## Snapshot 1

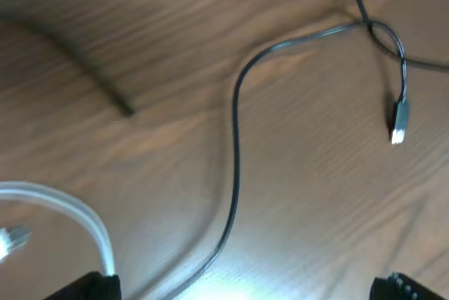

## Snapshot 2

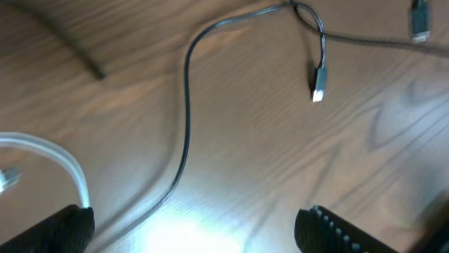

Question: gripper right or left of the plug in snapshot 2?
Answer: left

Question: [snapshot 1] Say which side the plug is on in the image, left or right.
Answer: right

